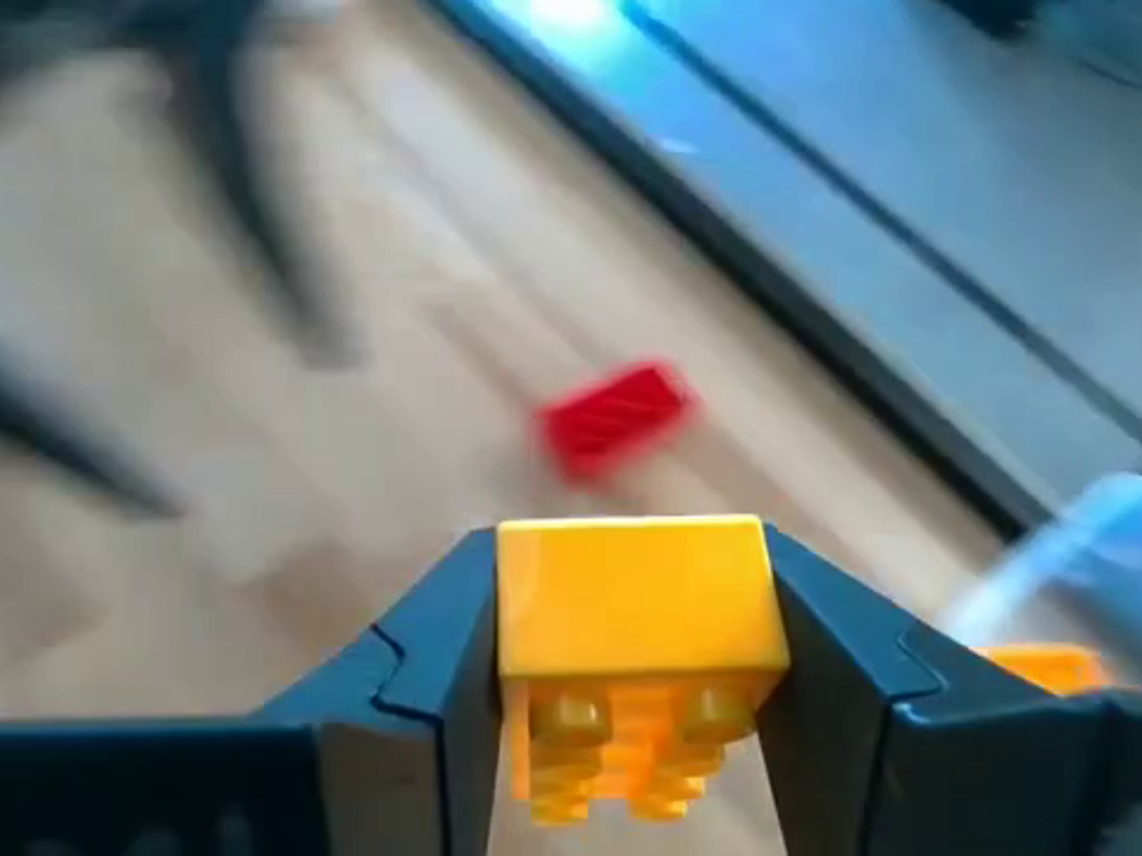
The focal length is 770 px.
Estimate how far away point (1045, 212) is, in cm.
196.3
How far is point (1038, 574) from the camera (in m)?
0.346
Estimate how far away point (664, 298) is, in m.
0.403
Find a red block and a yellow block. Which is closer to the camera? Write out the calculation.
Red block: pixel (607, 424), depth ~ 33.1 cm
Yellow block: pixel (643, 655), depth ~ 8.3 cm
Compare the depths: 8.3 < 33.1
Closer: yellow block
